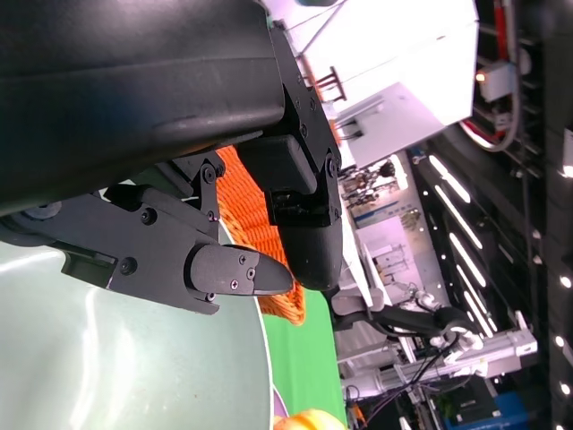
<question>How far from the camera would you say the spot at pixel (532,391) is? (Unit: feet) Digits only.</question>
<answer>18.0</answer>
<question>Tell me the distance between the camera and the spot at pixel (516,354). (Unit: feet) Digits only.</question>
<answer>7.6</answer>
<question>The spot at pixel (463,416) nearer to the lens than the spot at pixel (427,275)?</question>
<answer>Yes</answer>
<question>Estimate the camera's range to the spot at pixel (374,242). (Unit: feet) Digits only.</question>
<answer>19.9</answer>
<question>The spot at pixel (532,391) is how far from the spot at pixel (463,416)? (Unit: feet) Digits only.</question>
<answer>11.9</answer>
